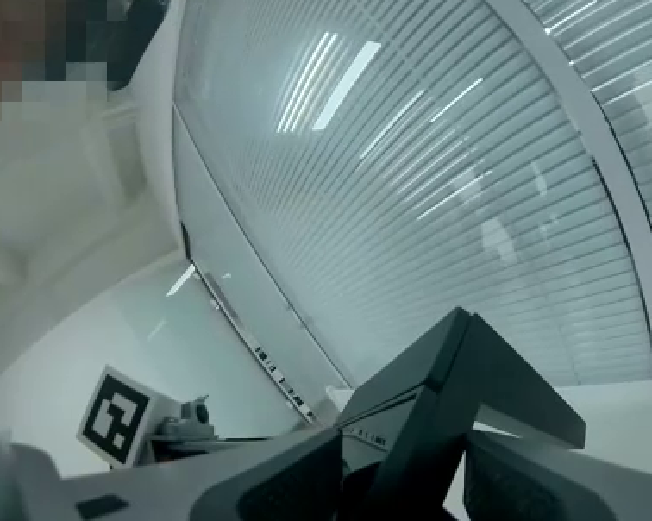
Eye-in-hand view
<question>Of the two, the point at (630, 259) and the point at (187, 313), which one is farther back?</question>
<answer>the point at (187, 313)</answer>
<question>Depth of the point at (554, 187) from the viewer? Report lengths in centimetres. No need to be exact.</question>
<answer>28 cm</answer>
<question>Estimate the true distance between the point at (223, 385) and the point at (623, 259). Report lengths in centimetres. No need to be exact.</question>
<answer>322 cm</answer>
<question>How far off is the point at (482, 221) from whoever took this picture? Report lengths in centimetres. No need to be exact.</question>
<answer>39 cm</answer>
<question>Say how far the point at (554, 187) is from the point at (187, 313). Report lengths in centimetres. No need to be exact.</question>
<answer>329 cm</answer>
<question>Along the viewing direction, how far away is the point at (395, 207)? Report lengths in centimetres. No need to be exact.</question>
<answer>53 cm</answer>
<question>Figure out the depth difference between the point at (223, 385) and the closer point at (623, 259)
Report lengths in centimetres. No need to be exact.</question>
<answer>247 cm</answer>
